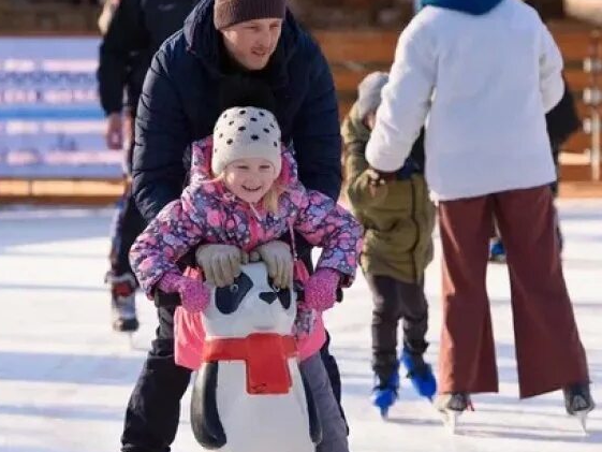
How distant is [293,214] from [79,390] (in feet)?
22.2

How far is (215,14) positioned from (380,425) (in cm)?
477

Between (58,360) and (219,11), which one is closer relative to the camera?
(219,11)

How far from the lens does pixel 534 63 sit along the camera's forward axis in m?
15.7

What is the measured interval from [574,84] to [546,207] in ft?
68.3

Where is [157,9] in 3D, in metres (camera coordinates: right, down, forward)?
(-0.54, -0.81, 18.96)

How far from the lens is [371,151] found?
15738 mm

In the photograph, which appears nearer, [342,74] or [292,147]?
[292,147]

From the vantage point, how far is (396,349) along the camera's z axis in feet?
55.7

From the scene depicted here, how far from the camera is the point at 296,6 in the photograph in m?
63.0

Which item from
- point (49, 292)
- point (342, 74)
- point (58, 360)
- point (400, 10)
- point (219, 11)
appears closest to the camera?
point (219, 11)

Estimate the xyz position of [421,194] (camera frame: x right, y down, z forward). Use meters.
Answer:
(0.40, -0.10, 16.85)

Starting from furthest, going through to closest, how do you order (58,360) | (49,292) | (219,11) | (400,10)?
(400,10) → (49,292) → (58,360) → (219,11)

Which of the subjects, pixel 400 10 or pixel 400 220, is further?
pixel 400 10

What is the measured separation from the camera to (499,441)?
16042mm

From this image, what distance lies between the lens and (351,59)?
3660 centimetres

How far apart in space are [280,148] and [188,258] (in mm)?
334

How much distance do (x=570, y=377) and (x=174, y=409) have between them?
3.44m

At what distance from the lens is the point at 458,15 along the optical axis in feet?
50.9

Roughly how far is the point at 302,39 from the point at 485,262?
3.94m

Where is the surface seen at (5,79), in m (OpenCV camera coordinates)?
(-2.06, -1.02, 35.38)

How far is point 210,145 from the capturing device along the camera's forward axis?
12123 millimetres

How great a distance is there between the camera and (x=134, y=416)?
41.7 feet
